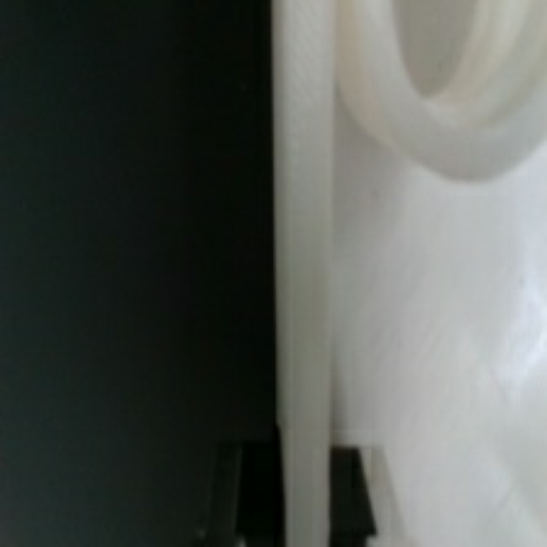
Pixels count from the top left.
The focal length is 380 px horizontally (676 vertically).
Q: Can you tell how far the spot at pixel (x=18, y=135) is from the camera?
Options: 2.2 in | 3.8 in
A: 3.8 in
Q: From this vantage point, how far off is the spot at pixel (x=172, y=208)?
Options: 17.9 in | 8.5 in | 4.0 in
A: 4.0 in
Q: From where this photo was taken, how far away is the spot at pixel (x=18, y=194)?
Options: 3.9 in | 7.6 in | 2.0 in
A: 3.9 in
